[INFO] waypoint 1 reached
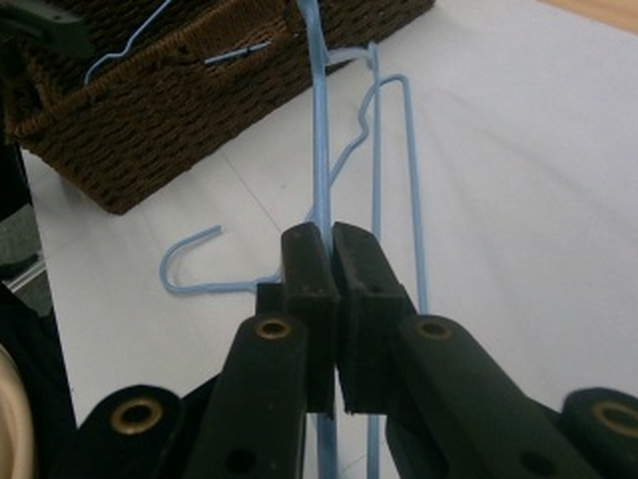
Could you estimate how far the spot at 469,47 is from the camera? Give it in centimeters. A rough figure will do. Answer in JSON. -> {"estimate_cm": 38}
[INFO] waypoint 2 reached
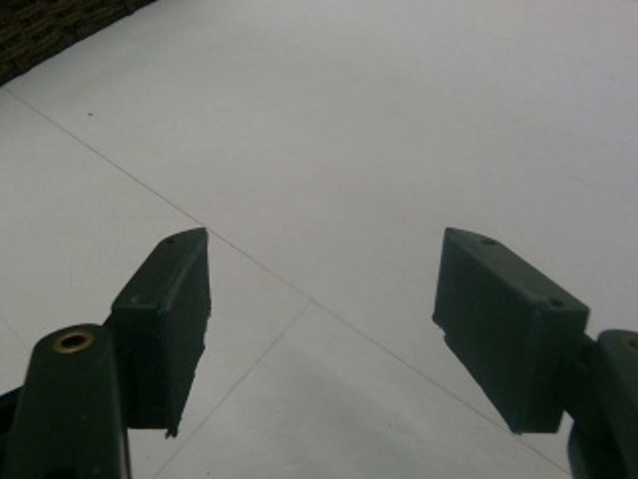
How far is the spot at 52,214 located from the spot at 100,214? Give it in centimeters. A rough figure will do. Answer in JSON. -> {"estimate_cm": 3}
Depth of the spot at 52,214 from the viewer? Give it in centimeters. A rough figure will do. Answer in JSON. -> {"estimate_cm": 22}
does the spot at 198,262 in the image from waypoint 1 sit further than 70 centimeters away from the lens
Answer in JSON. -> {"estimate": false}
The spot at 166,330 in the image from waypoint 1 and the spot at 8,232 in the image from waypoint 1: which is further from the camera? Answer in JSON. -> {"estimate": "spot at 8,232 in the image from waypoint 1"}
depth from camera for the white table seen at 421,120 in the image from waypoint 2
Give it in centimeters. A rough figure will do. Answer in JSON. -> {"estimate_cm": 24}
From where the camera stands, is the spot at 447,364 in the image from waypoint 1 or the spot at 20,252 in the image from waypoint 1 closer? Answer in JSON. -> {"estimate": "spot at 447,364 in the image from waypoint 1"}
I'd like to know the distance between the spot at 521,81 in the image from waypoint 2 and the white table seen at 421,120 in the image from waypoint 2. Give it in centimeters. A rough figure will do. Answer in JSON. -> {"estimate_cm": 7}
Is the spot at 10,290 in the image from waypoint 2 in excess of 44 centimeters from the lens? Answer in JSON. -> {"estimate": false}
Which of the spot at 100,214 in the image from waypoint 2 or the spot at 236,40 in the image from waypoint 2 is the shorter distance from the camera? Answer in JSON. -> {"estimate": "spot at 100,214 in the image from waypoint 2"}
